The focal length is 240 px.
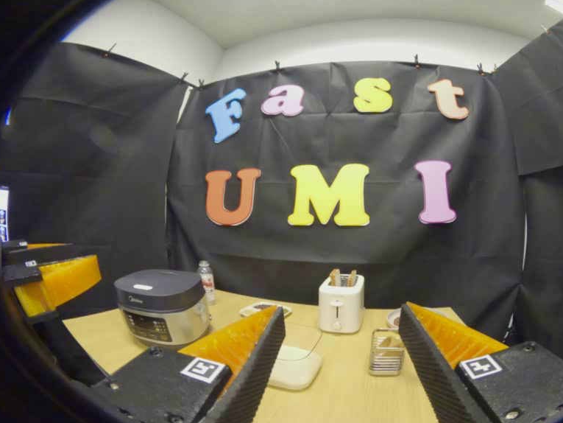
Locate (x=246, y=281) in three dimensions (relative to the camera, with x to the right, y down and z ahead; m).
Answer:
(-0.178, 0.372, 1.089)

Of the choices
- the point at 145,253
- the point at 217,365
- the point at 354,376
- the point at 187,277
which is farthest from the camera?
the point at 145,253

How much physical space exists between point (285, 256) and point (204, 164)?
0.763 metres

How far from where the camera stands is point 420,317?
113 mm

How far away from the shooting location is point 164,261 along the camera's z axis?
116.7 cm

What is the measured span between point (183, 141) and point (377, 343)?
1494 mm

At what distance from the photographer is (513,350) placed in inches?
1.72

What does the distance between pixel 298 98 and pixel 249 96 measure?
330 millimetres

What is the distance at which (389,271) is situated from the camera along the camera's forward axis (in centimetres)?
87.7

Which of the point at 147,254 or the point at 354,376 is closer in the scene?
the point at 354,376

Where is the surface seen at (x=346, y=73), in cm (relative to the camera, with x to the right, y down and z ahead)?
(32.6, -91.9, 112.9)

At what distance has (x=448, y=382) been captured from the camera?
50 millimetres

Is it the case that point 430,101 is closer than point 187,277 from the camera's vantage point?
No

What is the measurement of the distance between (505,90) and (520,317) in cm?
137.8

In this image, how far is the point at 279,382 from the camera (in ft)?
1.176

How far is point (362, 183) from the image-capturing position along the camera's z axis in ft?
3.253

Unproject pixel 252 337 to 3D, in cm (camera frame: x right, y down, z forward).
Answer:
(-2.0, 7.8, 11.5)

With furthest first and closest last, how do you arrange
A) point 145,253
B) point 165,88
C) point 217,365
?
point 165,88
point 145,253
point 217,365

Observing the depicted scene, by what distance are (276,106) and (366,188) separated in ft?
2.375

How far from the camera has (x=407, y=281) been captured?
0.844 m

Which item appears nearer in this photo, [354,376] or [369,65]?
[354,376]

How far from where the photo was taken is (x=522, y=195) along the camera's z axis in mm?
644

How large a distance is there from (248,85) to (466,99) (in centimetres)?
130.7
